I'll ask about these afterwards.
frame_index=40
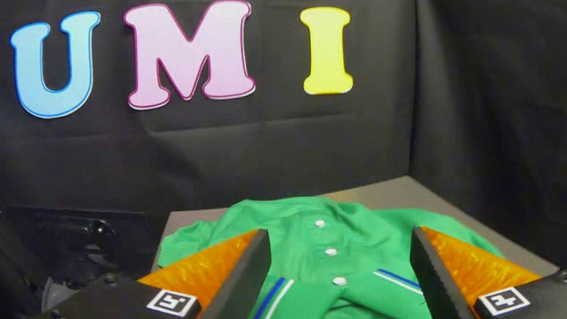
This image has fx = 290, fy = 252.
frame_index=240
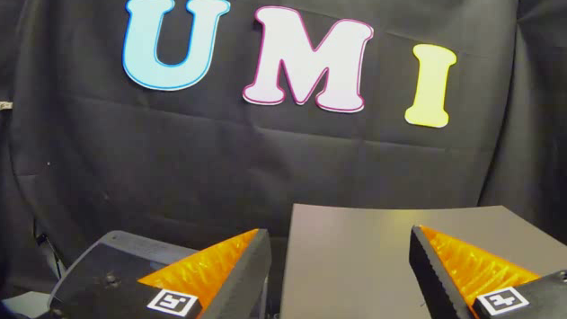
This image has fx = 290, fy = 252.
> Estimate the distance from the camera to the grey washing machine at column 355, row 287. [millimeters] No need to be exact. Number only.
265
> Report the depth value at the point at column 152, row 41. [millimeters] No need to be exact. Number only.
737
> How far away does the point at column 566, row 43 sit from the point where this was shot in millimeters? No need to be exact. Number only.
506
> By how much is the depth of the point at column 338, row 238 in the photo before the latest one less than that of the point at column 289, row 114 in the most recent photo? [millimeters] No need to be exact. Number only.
537
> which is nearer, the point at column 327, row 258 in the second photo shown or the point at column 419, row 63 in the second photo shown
point at column 327, row 258 in the second photo shown
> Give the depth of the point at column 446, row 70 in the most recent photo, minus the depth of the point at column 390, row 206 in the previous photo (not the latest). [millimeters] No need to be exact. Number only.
411
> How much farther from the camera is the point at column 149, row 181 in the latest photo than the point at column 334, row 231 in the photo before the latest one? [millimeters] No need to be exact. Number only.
556
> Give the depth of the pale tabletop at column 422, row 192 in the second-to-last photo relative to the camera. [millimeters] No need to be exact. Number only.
403
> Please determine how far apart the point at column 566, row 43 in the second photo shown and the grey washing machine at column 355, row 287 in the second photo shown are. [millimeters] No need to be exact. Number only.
963
